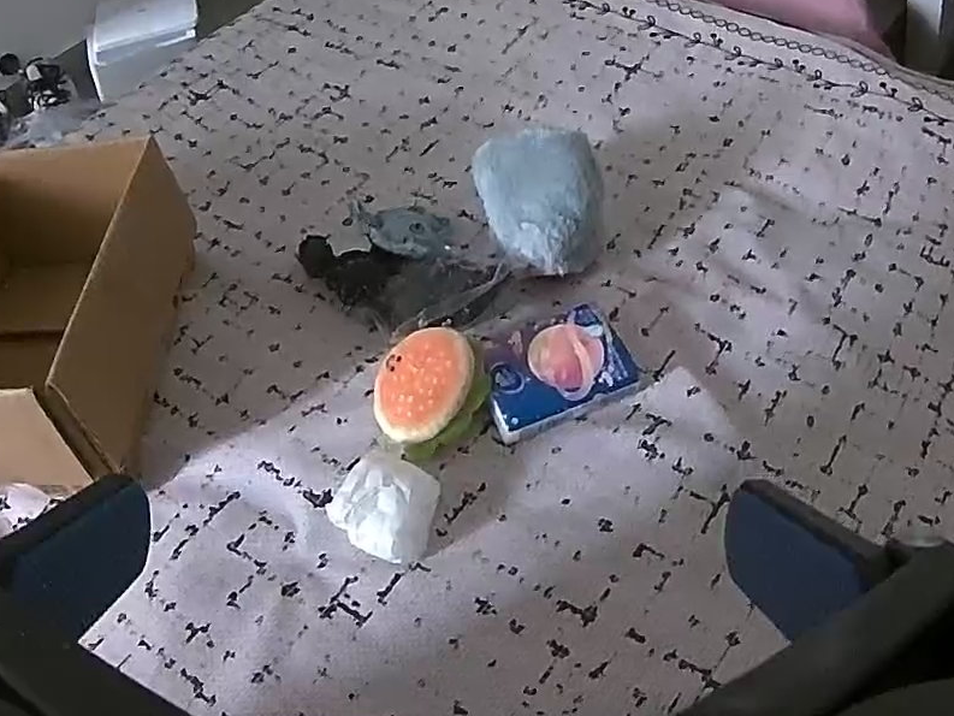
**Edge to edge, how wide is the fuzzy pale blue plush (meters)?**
0.07

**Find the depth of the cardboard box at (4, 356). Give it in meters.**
0.53

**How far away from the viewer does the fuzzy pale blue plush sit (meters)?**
0.49

